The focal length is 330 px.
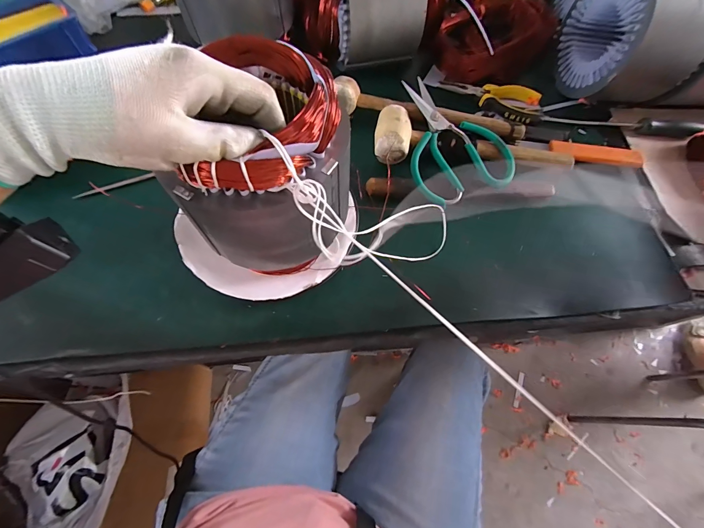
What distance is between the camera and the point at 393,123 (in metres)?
0.406

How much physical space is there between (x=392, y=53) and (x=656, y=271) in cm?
42.7

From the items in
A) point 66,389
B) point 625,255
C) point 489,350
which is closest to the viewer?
point 625,255

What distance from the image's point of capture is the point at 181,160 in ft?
0.649

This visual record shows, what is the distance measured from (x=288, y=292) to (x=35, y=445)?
722 millimetres

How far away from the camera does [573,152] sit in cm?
45.0

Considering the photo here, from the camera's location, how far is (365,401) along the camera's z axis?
102.5cm

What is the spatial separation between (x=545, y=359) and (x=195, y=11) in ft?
4.271

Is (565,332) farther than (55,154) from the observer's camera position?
Yes

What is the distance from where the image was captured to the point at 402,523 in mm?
423

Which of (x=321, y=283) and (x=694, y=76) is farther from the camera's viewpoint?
(x=694, y=76)

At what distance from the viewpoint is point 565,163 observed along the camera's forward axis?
43.3 cm

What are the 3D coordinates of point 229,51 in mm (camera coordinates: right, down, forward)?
(-96, -166, 261)

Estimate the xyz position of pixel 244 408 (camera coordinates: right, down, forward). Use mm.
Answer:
(-161, 217, 498)

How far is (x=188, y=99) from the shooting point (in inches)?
7.58

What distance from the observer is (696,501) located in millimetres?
1142

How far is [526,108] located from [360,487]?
60.3 centimetres

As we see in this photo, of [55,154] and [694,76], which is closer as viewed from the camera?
[55,154]

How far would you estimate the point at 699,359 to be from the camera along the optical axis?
46.62 inches

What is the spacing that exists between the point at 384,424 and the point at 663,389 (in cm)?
123.3

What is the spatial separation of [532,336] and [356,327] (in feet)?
3.392

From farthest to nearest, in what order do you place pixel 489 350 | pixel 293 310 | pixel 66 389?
pixel 489 350 > pixel 66 389 > pixel 293 310

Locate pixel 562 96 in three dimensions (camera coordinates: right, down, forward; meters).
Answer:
(0.325, -0.260, 0.516)
